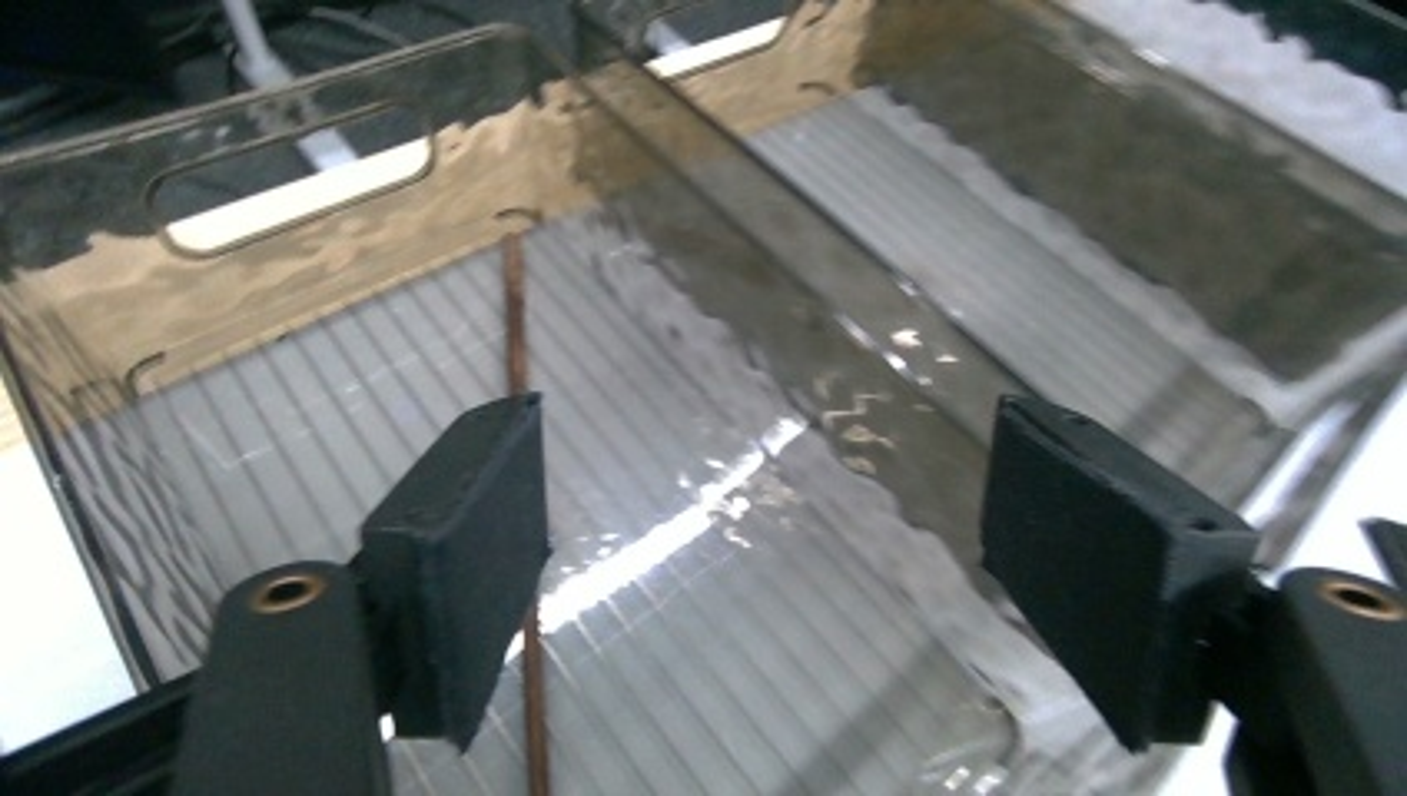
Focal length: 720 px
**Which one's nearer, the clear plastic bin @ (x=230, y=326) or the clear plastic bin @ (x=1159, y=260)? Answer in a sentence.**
The clear plastic bin @ (x=230, y=326) is the nearer one.

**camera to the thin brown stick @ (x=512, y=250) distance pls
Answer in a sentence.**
It's 273 mm away.

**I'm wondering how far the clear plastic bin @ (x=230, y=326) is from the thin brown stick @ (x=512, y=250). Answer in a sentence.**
They're about 97 mm apart.

